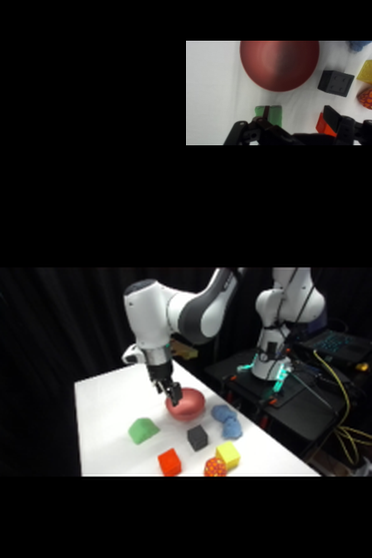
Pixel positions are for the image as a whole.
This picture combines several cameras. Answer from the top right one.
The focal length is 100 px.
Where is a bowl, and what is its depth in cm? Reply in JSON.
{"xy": [280, 64], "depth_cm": 28.1}
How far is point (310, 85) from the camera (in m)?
0.296
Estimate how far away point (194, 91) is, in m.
0.300
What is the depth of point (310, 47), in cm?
24.4
